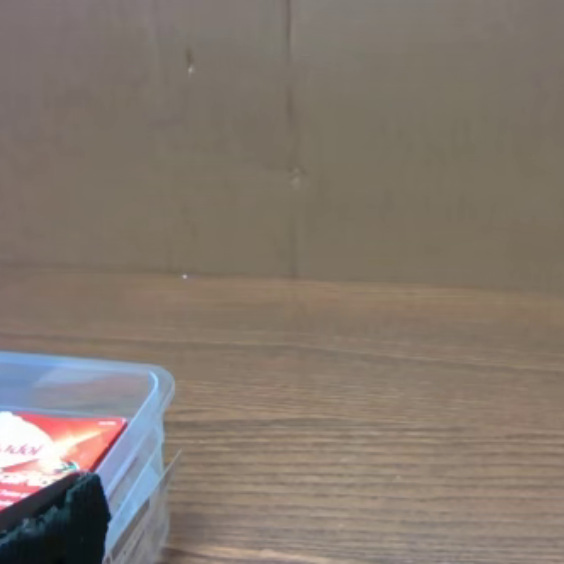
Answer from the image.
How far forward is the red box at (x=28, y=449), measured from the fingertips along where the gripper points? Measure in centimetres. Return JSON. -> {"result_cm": 13.5}
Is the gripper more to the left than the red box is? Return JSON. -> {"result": false}
